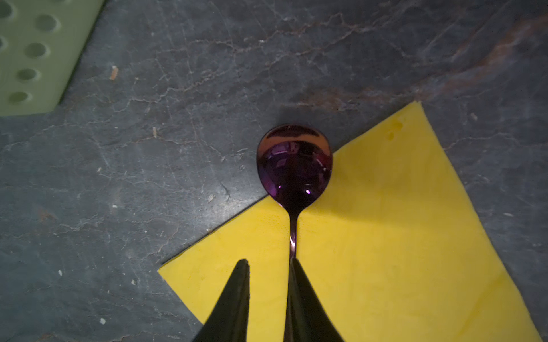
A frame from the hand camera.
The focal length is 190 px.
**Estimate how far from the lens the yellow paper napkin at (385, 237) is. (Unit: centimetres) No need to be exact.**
It's about 12 cm away.

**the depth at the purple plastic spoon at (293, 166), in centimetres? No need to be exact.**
About 10 cm from the camera.

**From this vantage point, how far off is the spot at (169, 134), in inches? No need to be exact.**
Looks like 5 in.

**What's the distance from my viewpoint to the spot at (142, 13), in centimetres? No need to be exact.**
About 10 cm.

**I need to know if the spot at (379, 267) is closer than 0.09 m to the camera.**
no

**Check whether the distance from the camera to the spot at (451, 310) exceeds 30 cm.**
no

